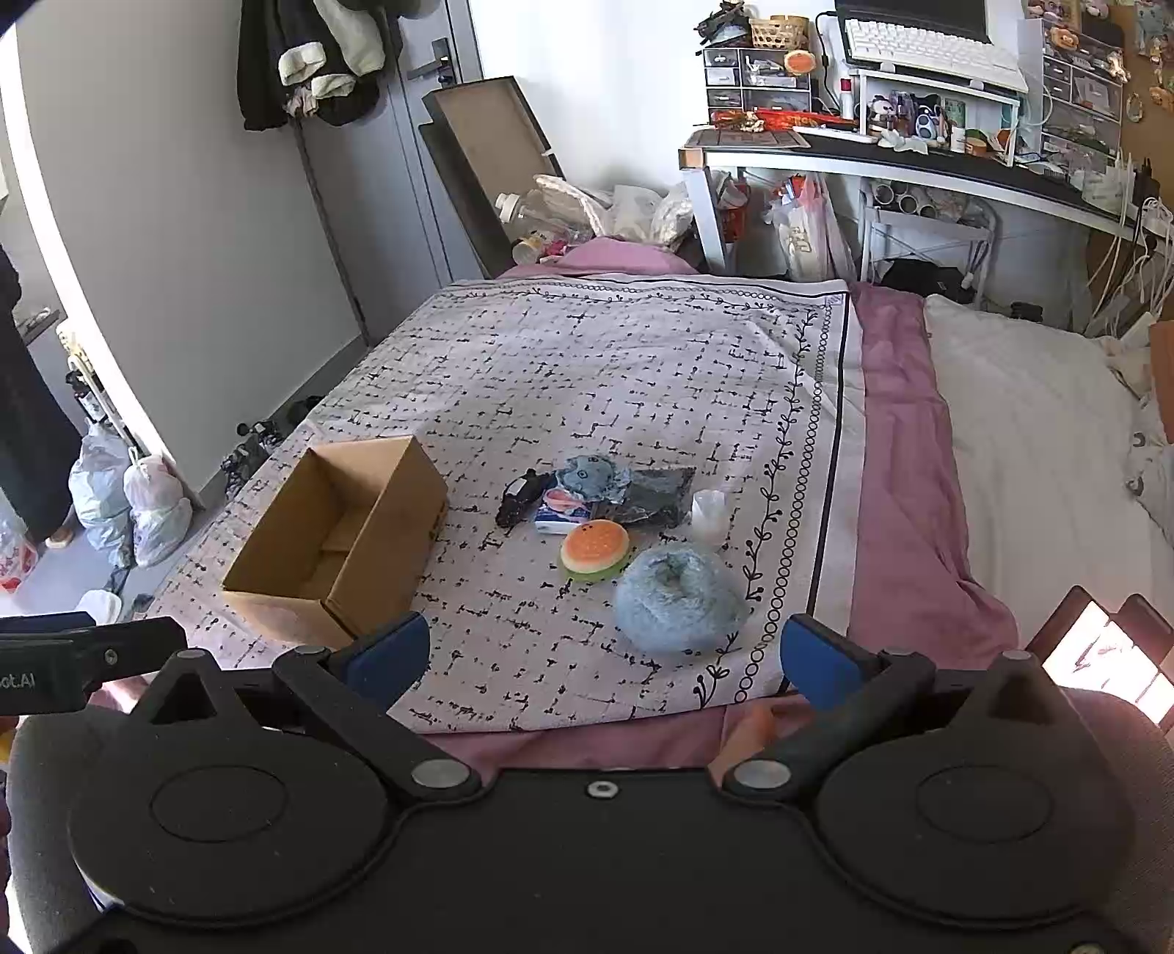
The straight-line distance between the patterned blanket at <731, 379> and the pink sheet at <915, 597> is 35.7cm.
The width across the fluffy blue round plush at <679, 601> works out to 9.0cm.
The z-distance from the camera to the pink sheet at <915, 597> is 37.5cm.
